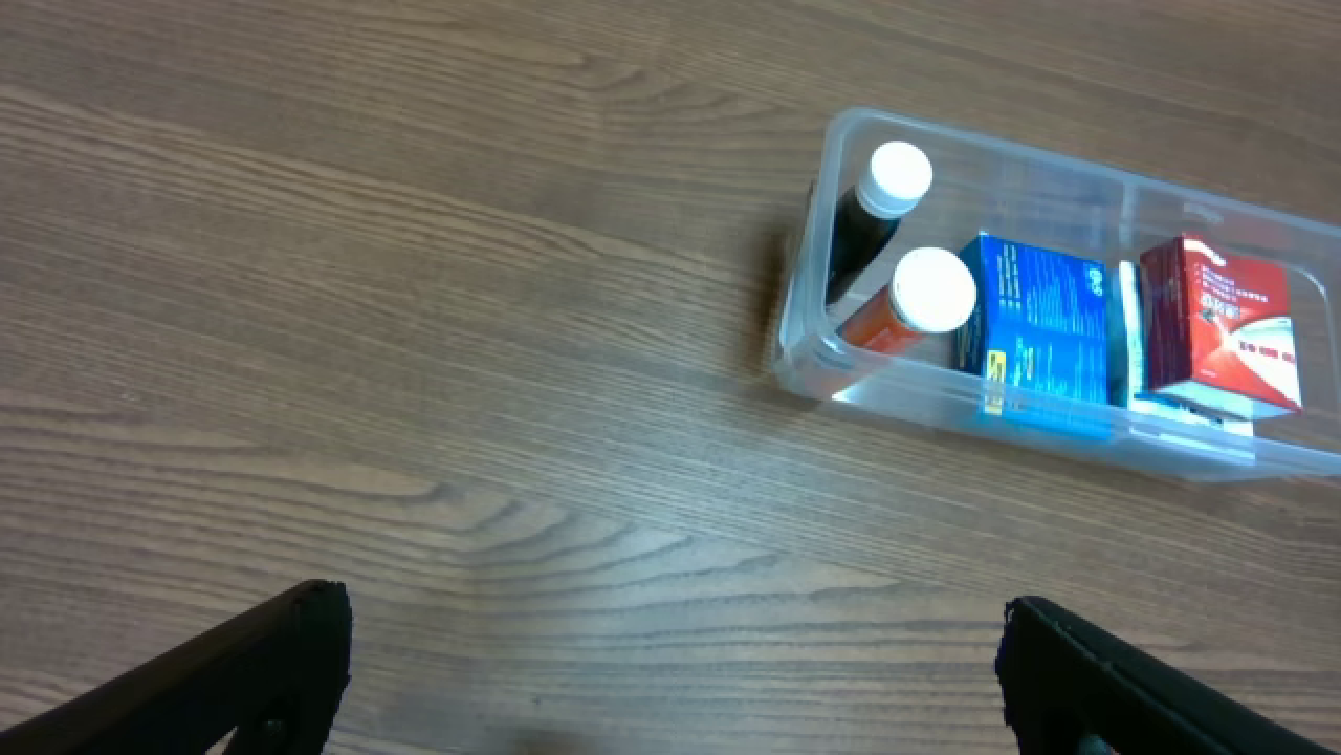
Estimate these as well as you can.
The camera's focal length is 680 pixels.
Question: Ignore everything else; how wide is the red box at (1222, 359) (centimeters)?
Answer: Looks like 7.7 centimeters.

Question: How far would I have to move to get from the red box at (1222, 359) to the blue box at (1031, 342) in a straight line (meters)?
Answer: I get 0.090 meters.

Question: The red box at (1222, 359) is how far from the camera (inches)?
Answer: Its depth is about 13.8 inches.

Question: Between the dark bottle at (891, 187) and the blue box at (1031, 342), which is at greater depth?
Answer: That's the blue box.

